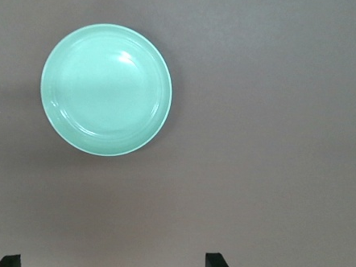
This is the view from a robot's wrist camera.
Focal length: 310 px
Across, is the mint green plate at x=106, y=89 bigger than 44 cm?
Nope.

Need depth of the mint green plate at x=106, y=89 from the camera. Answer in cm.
Around 48.9 cm.

